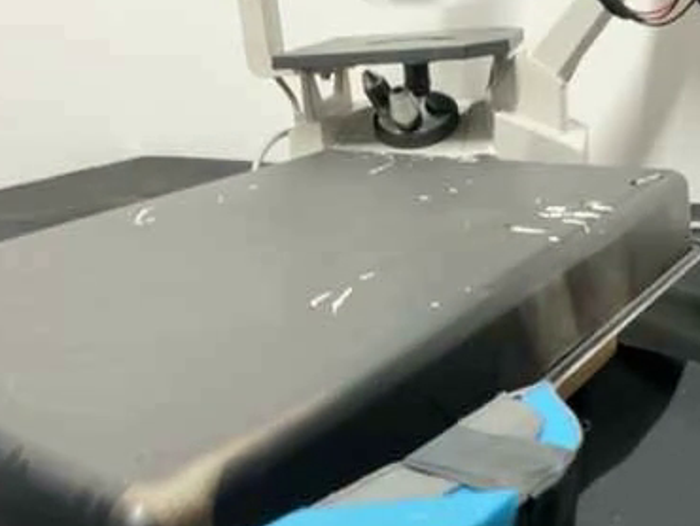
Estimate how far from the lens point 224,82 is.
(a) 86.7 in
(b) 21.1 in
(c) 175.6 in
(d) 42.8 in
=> (d)
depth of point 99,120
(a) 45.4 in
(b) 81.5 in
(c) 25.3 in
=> (a)
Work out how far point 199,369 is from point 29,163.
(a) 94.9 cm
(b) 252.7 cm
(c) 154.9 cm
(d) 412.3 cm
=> (a)
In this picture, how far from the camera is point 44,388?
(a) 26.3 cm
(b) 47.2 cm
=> (a)
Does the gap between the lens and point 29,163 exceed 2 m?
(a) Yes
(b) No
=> (b)
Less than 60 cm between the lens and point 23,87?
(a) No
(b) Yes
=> (a)
